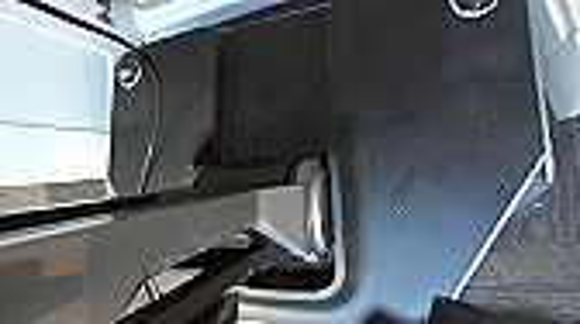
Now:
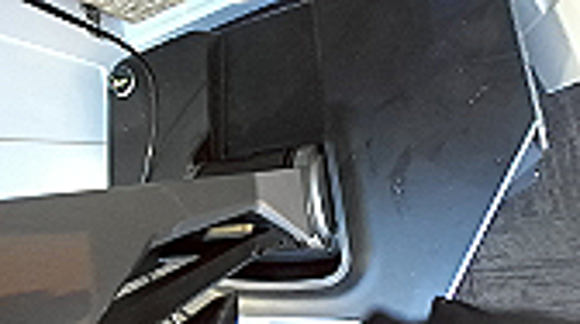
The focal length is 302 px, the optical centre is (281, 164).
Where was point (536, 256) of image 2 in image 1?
[529, 279]
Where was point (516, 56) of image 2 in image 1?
[530, 87]
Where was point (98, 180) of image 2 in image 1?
[98, 170]
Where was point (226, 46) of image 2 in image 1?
[236, 45]
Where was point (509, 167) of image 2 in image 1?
[512, 197]
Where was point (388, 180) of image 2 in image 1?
[389, 200]
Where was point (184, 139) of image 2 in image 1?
[188, 137]
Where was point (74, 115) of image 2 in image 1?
[77, 101]
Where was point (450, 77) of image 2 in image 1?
[462, 101]
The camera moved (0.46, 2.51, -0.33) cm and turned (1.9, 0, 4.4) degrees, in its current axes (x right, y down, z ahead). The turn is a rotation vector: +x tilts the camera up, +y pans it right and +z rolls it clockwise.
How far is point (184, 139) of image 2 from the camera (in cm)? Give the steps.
In image 1: (188, 137)
Lens distortion: small
With the camera's turn undone = (188, 137) rotated by (-1.9, 0, -4.4) degrees = (187, 154)
Parallax in y = 154 − 139 = 15 px
Pixels from centre = 154 − 164 = -10 px
Depth = (focal length × move down − pixels from centre × move ahead) ÷ parallax = (302 × 2.51 − (-10) × (-0.33)) ÷ 15 = (758.02 − 3.3) ÷ 15 = 754.72 ÷ 15 = 50.3 cm
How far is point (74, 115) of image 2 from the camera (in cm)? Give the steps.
In image 1: (77, 101)
Lens distortion: small
With the camera's turn undone = (77, 101) rotated by (-1.9, 0, -4.4) degrees = (74, 127)
Parallax in y = 127 − 115 = 12 px
Pixels from centre = 127 − 164 = -37 px
Depth = (focal length × move down − pixels from centre × move ahead) ÷ parallax = (302 × 2.51 − (-37) × (-0.33)) ÷ 12 = (758.02 − 12.21) ÷ 12 = 745.81 ÷ 12 = 62.2 cm
